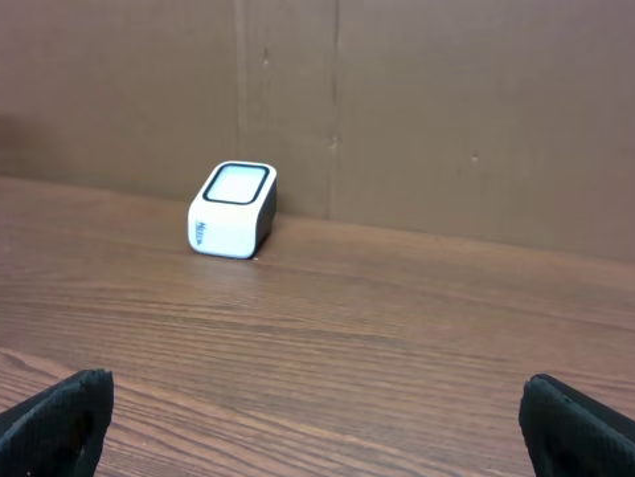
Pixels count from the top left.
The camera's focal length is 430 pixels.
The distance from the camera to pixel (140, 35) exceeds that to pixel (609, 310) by 17 cm.
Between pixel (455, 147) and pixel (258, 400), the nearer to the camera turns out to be pixel (258, 400).
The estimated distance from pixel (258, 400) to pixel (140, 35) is 56 cm.
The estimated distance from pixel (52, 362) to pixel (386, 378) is 28 cm.
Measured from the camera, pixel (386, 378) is 35 cm away.
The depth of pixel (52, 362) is 36 cm.
